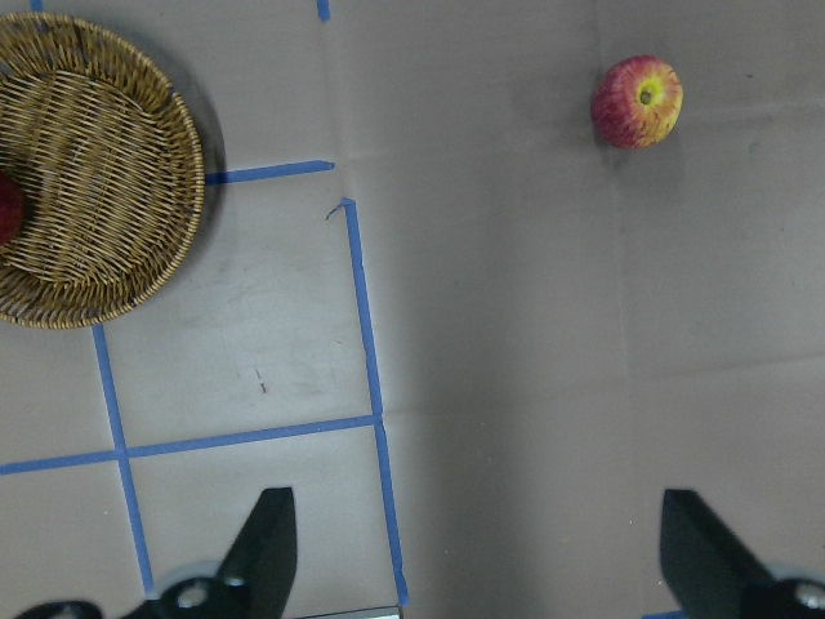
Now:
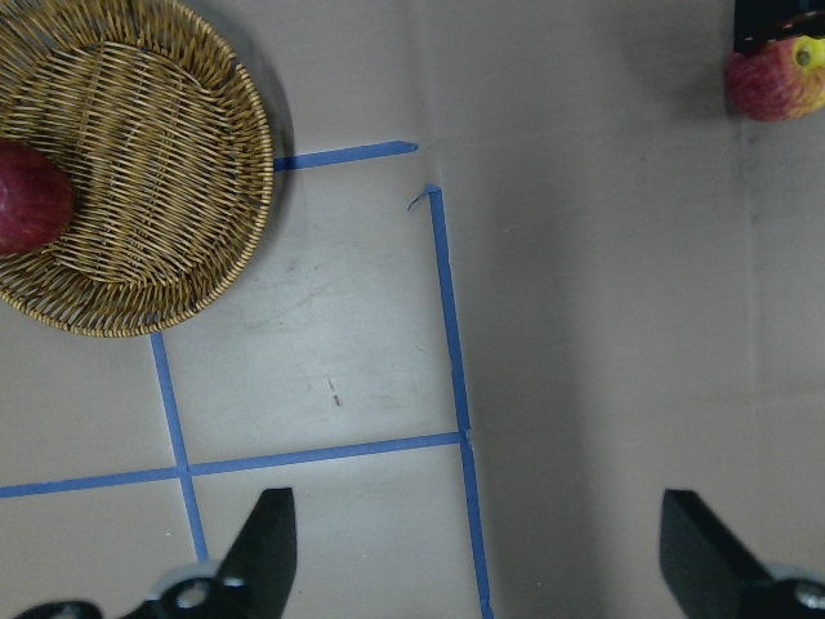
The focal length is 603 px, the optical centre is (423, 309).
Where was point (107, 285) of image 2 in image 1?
[53, 284]
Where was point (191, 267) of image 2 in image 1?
[131, 268]
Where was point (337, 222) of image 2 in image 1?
[263, 229]
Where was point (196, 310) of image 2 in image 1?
[134, 304]
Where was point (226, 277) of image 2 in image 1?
[161, 276]
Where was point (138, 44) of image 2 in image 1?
[86, 73]
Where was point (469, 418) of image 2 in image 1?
[382, 403]
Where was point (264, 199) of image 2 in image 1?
[196, 208]
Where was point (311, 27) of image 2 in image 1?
[240, 62]
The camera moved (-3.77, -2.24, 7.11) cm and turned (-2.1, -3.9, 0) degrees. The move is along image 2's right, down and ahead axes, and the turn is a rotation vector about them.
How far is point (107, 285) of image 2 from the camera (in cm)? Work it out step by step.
Same point in image 1: (53, 284)
Lens distortion: small
Without the rotation = (53, 284) rotated by (2.1, 3.9, 0) degrees = (107, 263)
Shift in y = 263 - 285 = -22 px
Pixels from centre = 263 - 309 = -46 px
Depth = (focal length * move down - pixels from centre * move ahead) / shift = (603 * (-2.24) - (-46) * 7.11) / (-22) = (-1350.72 - (-327.06)) / (-22) = -1023.66 / (-22) = 46.5 cm
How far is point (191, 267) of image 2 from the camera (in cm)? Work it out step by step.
Same point in image 1: (131, 268)
Lens distortion: small
Without the rotation = (131, 268) rotated by (2.1, 3.9, 0) degrees = (179, 247)
Shift in y = 247 - 267 = -20 px
Pixels from centre = 247 - 309 = -62 px
Depth = (focal length * move down - pixels from centre * move ahead) / shift = (603 * (-2.24) - (-62) * 7.11) / (-20) = (-1350.72 - (-440.82)) / (-20) = -909.9 / (-20) = 45.5 cm
